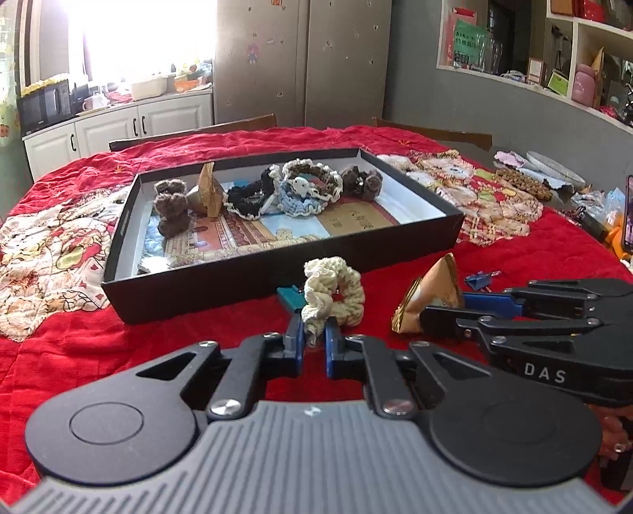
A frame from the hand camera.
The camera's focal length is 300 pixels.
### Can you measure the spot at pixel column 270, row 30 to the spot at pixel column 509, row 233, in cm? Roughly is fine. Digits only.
135

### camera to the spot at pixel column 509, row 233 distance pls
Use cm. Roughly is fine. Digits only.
32

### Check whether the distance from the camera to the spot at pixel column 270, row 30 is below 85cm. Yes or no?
no

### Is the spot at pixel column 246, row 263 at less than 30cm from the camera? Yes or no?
yes

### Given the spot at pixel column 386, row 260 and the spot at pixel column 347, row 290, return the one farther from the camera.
spot at pixel column 386, row 260

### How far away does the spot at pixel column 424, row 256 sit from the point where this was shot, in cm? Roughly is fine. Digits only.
27

